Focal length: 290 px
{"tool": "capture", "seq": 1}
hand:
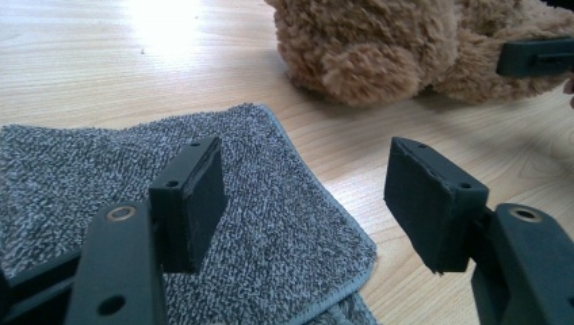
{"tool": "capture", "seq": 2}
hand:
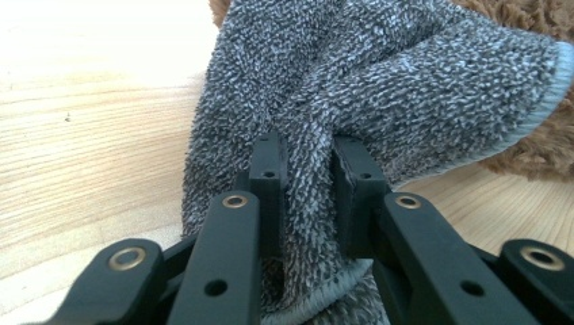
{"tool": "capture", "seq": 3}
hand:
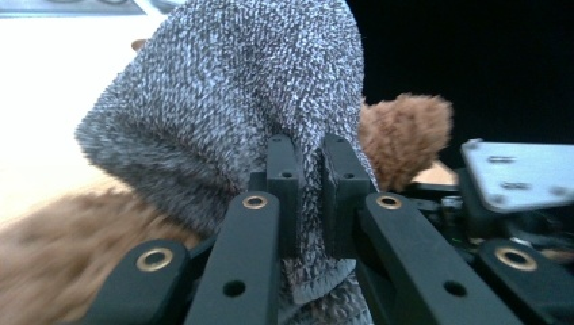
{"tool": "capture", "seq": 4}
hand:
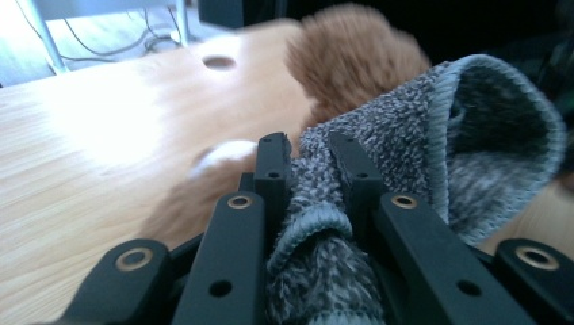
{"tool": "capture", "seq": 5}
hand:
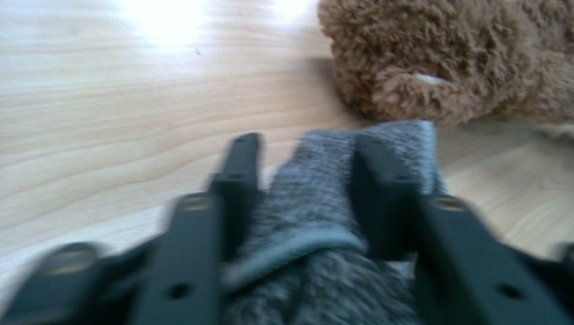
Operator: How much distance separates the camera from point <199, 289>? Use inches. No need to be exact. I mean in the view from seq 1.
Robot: 5 inches.
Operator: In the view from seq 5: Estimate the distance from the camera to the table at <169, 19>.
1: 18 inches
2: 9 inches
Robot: 2: 9 inches
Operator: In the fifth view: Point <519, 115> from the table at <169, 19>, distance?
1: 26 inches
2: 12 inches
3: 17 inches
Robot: 2: 12 inches
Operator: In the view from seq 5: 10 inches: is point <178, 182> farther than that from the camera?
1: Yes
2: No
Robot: 2: No
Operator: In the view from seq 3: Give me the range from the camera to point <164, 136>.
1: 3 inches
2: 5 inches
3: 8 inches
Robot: 2: 5 inches
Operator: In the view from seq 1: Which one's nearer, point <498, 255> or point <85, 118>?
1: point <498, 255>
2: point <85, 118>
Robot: 1: point <498, 255>
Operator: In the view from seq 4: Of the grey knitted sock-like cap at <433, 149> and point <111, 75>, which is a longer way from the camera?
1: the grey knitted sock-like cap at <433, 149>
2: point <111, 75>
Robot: 2: point <111, 75>
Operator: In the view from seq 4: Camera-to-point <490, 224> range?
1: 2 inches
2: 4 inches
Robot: 2: 4 inches
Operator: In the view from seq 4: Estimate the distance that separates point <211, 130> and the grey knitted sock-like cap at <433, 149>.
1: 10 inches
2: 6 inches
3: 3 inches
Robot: 1: 10 inches
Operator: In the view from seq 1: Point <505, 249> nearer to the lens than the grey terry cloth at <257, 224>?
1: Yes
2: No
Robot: 1: Yes
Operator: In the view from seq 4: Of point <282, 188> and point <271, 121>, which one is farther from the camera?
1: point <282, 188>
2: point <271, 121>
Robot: 2: point <271, 121>
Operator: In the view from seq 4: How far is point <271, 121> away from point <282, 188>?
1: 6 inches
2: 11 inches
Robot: 2: 11 inches
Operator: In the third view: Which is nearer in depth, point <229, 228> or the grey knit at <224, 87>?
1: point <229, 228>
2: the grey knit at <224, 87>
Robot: 1: point <229, 228>
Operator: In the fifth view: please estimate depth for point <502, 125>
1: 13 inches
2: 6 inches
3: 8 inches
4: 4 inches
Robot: 1: 13 inches
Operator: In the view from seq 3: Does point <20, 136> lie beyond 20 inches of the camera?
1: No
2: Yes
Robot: 1: No
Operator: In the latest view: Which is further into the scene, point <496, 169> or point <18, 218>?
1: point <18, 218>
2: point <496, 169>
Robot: 2: point <496, 169>
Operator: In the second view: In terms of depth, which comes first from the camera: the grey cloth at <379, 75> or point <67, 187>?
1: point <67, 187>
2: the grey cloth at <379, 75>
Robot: 2: the grey cloth at <379, 75>
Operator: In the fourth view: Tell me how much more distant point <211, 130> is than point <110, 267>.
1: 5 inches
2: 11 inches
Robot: 2: 11 inches
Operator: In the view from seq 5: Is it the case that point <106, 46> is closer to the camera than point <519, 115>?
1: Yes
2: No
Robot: 1: Yes
